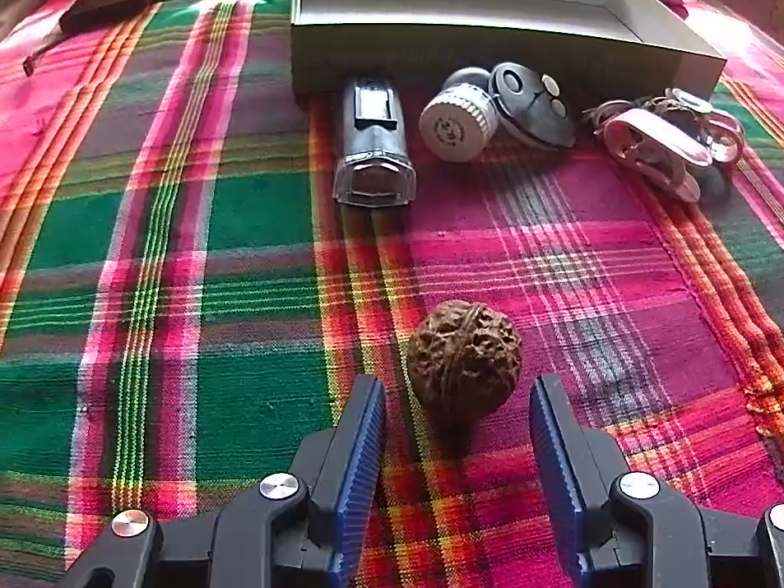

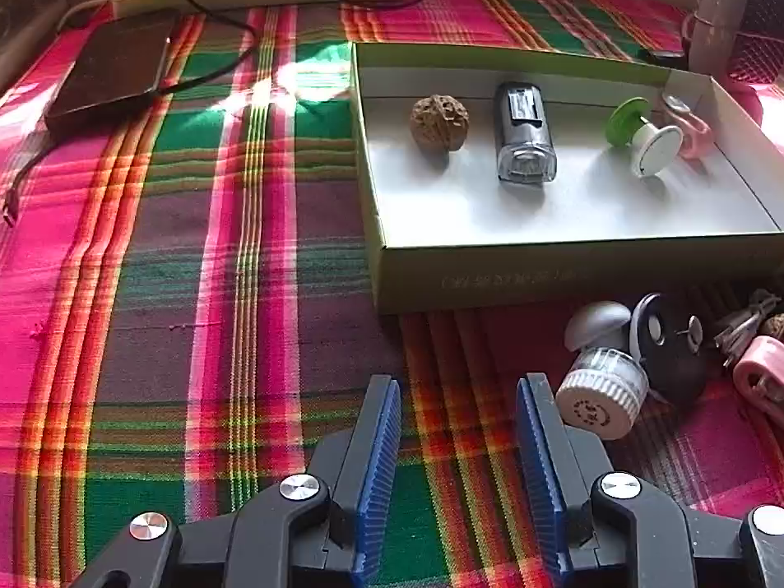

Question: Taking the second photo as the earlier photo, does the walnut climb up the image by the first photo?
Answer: no

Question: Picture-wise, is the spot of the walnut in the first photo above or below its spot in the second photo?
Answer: below

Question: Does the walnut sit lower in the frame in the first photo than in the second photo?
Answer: yes

